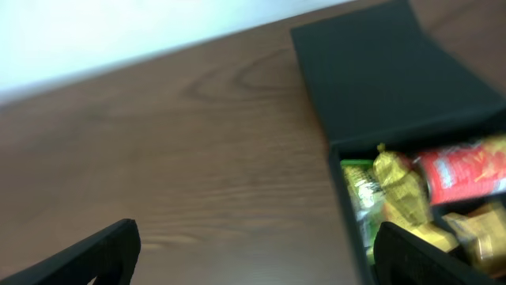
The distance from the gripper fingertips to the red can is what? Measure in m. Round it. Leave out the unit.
0.29

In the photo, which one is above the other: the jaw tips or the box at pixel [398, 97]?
the box at pixel [398, 97]

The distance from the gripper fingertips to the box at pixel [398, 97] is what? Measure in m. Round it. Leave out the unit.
0.31

